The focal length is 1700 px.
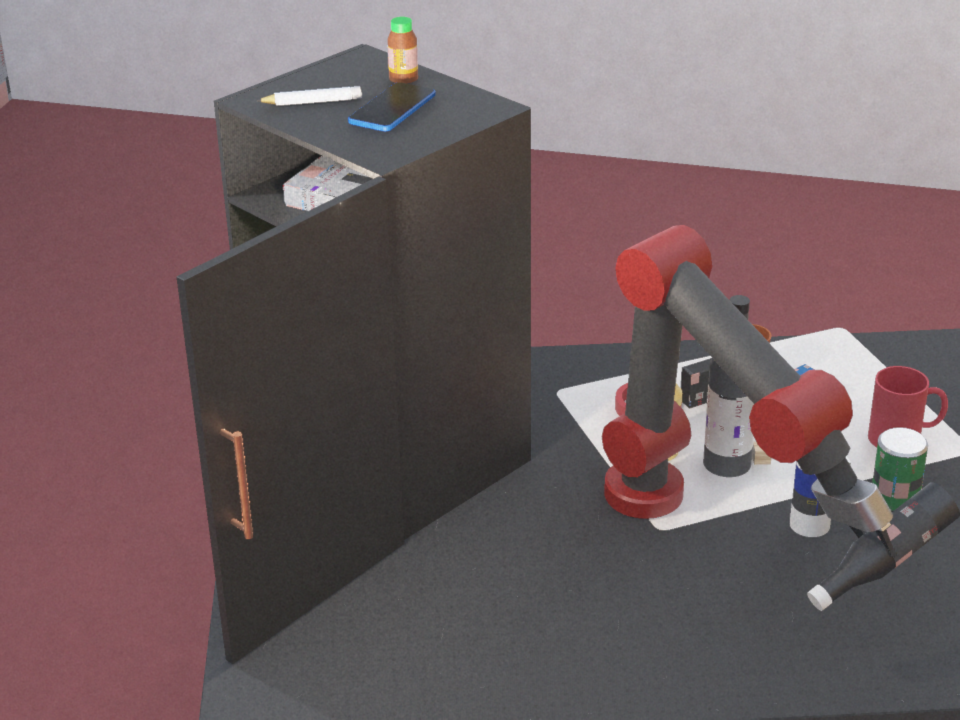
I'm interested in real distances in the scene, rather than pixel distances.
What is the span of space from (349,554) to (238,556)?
0.23 m

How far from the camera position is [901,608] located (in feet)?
7.90

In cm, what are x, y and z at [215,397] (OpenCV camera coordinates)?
(-32.8, 4.7, 211.3)

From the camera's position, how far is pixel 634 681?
229.2 centimetres

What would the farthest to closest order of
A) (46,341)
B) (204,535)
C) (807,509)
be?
(46,341) → (204,535) → (807,509)

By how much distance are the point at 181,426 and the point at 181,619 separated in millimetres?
699

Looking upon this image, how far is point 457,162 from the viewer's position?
2320 mm

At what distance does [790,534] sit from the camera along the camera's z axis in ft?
8.37

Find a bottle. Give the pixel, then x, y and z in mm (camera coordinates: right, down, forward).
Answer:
(902, 536), at (563, 235, 2270)

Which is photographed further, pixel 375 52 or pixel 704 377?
pixel 704 377

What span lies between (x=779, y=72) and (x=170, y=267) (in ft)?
6.06

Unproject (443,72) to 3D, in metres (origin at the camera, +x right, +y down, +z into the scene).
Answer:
(-0.113, -0.886, 5.249)

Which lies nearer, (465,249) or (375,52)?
(465,249)

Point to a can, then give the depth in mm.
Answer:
[899, 465], 2542 mm

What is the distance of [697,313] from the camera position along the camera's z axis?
2.32 metres

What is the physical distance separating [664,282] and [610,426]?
0.982 feet

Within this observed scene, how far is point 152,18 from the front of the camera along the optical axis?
5405 millimetres

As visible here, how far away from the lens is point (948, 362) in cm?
294.2

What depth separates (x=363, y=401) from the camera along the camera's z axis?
2.34 metres
